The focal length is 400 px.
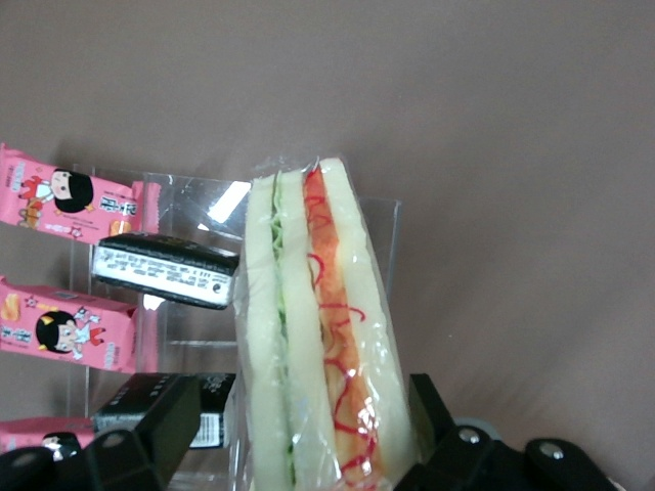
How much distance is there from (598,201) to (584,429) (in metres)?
0.228

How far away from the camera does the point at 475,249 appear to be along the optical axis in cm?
36.5

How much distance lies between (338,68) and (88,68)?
0.213 metres

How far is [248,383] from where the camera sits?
13.7 centimetres

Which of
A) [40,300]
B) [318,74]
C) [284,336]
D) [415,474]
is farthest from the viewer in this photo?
[318,74]

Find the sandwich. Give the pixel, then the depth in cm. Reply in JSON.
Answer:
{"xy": [312, 339], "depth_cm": 14.2}

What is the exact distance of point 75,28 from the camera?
32.9 centimetres

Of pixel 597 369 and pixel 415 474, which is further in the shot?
pixel 597 369

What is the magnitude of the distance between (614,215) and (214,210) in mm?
369

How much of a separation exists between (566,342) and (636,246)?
11.2 cm

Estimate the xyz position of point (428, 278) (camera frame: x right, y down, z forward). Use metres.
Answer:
(0.089, 0.030, 0.367)

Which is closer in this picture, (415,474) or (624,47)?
(415,474)

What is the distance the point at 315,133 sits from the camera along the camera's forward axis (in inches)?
13.64

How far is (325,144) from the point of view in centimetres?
34.8

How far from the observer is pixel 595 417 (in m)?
0.391

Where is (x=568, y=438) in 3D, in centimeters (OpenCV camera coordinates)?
(23.8, 19.4, 39.3)

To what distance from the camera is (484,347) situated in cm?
37.7

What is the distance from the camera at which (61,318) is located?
0.960 ft
